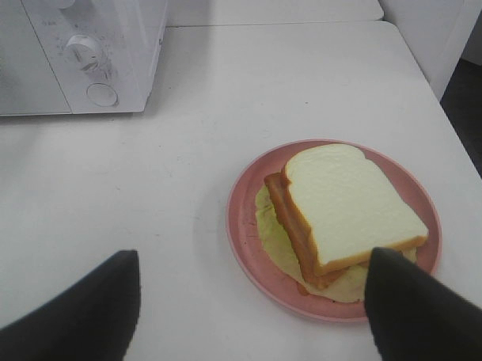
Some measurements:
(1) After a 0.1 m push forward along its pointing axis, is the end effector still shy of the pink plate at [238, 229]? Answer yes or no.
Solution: yes
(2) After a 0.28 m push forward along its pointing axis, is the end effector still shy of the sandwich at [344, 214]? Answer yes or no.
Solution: no
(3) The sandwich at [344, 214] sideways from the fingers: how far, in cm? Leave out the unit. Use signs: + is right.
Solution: +8.8
